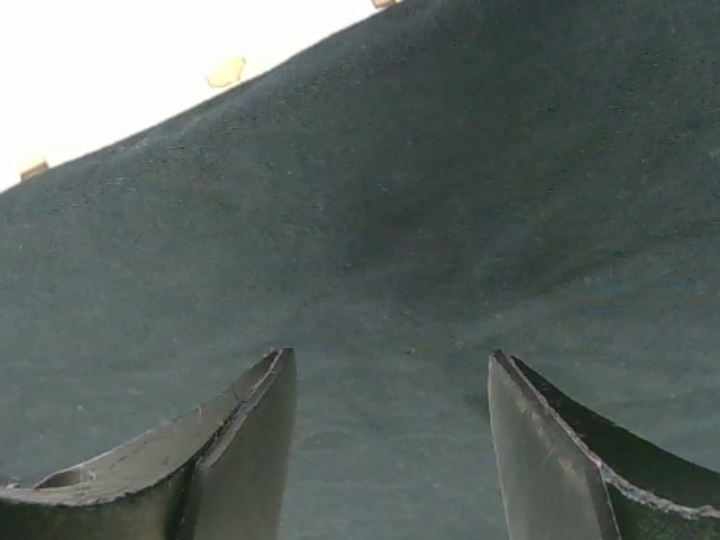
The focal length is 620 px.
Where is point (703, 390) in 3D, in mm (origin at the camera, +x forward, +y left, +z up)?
(181, -106, -37)

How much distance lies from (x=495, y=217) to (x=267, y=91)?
0.060m

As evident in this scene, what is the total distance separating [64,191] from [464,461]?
156 millimetres

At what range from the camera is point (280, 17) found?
0.397ft

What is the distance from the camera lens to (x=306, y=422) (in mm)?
214

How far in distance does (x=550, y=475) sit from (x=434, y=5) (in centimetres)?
8.6

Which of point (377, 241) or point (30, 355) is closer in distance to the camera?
point (377, 241)

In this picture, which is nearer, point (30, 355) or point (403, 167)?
point (403, 167)

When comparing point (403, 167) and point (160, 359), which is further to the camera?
point (160, 359)

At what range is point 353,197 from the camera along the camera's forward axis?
0.484 feet

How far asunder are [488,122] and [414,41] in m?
0.023

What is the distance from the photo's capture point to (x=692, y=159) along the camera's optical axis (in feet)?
0.427

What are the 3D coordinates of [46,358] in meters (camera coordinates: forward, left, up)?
(0.205, 0.102, -0.029)

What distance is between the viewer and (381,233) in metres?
0.154

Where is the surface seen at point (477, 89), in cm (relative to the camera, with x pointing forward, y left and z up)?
(12.6, -2.4, 3.7)

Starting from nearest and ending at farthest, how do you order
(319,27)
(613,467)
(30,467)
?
(613,467)
(319,27)
(30,467)

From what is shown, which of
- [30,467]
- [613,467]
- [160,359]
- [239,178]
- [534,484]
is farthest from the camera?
[30,467]

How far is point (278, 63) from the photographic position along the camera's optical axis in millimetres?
127

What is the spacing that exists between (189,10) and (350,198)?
5.2 centimetres

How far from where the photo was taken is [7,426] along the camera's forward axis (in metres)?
0.238

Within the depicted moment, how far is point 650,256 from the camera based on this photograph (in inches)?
5.88

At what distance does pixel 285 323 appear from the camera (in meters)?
0.181

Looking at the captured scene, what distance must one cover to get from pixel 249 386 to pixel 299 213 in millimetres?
51
